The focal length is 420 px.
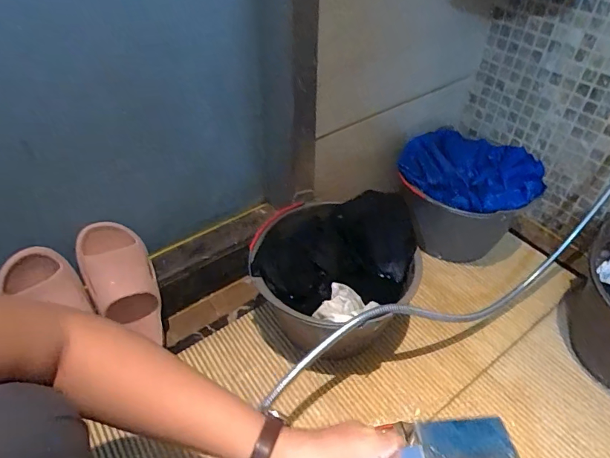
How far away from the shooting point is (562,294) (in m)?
0.827

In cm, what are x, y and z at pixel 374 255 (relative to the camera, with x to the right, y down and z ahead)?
(11.1, 4.3, 67.2)

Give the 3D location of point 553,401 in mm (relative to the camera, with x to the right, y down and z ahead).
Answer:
(404, 279, 675)

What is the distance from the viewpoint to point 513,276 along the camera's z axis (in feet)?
2.848

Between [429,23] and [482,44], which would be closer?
[429,23]

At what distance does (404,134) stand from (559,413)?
22.69 inches

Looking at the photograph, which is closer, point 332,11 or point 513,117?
point 332,11

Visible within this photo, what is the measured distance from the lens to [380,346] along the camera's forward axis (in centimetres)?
73.2

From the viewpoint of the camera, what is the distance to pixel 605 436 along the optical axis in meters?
0.629

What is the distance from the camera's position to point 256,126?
0.643 metres

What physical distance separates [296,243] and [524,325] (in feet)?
1.532

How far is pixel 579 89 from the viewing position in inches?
30.29

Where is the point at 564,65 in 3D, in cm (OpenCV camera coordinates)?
(48.2, -30.5, 77.3)

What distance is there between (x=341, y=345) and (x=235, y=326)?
0.654ft

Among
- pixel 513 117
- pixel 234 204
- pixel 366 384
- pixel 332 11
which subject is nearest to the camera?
pixel 332 11

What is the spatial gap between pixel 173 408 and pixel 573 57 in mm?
857

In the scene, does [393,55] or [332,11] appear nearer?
[332,11]

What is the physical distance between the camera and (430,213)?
870 mm

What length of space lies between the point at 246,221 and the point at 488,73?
0.613m

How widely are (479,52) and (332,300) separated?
62.7 centimetres

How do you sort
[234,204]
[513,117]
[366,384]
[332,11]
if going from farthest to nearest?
[513,117]
[234,204]
[366,384]
[332,11]

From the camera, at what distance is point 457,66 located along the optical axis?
864 mm

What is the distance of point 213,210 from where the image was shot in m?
0.799
